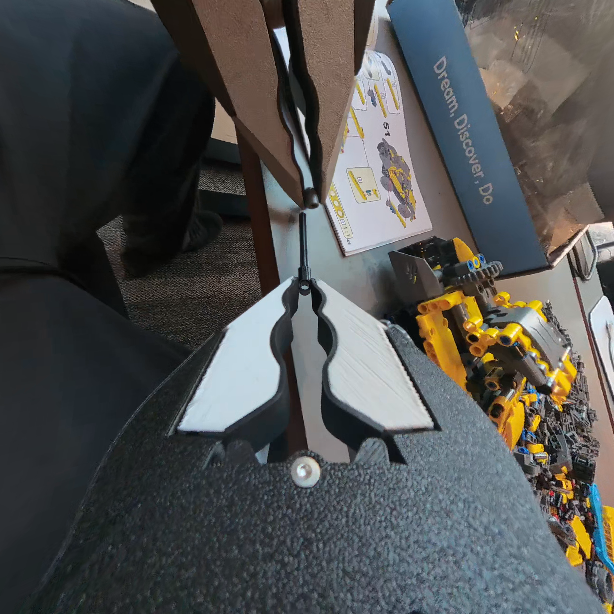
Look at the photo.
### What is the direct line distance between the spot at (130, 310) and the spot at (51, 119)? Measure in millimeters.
576

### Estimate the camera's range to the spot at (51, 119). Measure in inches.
8.1

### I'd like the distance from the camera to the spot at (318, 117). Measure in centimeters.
13.0

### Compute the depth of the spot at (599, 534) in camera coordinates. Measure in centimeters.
32.2

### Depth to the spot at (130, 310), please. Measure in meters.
0.691

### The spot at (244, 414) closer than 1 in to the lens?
no

